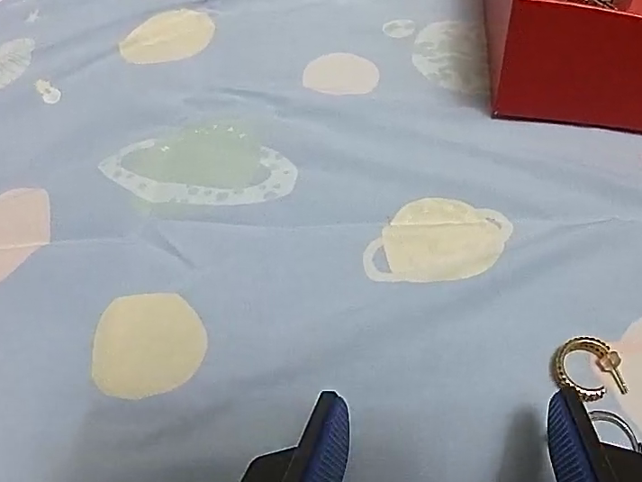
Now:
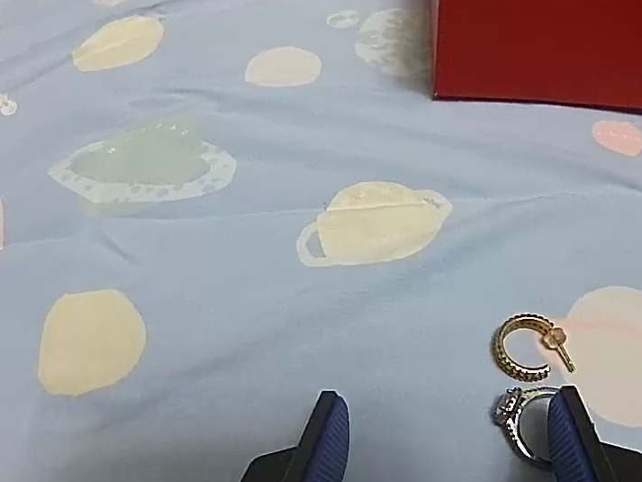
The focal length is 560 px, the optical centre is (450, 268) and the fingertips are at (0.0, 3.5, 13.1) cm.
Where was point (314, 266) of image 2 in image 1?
[381, 281]
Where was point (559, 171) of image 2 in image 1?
[613, 197]
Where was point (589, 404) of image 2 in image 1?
[639, 424]
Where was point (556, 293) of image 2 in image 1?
[612, 317]
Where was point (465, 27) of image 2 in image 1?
[525, 49]
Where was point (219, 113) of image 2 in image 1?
[277, 118]
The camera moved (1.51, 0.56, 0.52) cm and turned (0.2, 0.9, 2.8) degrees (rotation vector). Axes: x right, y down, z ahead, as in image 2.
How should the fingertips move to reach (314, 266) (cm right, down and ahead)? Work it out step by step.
Same point in image 1: (381, 281)
Lens distortion: small
Without the rotation = (381, 281) rotated by (-0.2, -0.9, -2.8) degrees = (373, 287)
Disparity in x = 373 - 314 = 59 px
Pixels from centre = 373 - 450 = -77 px
Depth = (focal length * move right - pixels from centre * move ahead) / disparity = (560 * 1.51 - (-77) * 0.52) / 59 = (845.6 - (-40.04)) / 59 = 885.64 / 59 = 15.0 cm
Right of the camera = (x - centre x) * depth / focal length = (314 - 450) * 15.0 / 560 = -3.6 cm
Down from the camera = (y - centre y) * depth / focal length = (266 - 268) * 15.0 / 560 = -0.1 cm
Offset = (right, down, depth) - fingertips = (-3.6, -0.1, 15.0) - (0.0, 3.5, 13.1) = (-3.6, -3.6, 1.9) cm
Would closing now pinch that exact spot? no
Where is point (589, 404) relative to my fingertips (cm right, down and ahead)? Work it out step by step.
Same point in image 1: (639, 424)
Lens distortion: too large to triangulate
Estimated depth: about 13.2 cm
Right of the camera: about 3.4 cm
Down from the camera: about 3.3 cm
Offset = (right, down, depth) - fingertips = (3.4, 3.3, 13.2) - (0.0, 3.5, 13.1) = (3.4, -0.2, 0.1) cm
Would closing now pinch that exact spot? maybe
